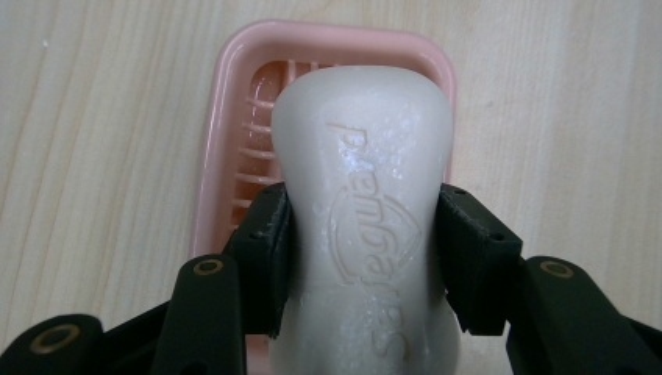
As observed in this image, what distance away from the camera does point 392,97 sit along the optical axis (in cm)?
7.6

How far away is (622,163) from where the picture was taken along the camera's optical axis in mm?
145

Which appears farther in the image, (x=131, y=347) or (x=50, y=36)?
(x=50, y=36)

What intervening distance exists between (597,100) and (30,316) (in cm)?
26.8

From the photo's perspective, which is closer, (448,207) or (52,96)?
(448,207)

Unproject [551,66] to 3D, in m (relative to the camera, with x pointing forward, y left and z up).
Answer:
(0.148, -0.097, 0.053)

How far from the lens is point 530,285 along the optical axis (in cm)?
6.3

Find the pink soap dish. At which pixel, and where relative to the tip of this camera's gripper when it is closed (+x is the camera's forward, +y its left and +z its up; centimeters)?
[227, 102], offset (0.9, 4.7, 3.8)

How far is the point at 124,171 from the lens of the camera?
0.15 m

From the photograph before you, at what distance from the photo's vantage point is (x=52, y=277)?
15.1cm

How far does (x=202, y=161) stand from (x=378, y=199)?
0.07 metres

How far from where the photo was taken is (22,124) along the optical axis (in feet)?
0.51

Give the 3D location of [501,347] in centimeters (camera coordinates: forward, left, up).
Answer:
(14.2, -7.2, -6.7)

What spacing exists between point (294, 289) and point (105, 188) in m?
0.12

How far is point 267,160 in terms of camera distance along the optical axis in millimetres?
137

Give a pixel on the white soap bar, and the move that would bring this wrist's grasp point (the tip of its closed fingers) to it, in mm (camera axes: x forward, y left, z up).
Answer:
(367, 205), offset (-41, 2, 4)

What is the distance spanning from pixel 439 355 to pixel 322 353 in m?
0.03

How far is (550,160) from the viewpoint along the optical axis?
0.15m

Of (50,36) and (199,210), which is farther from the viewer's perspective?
(50,36)
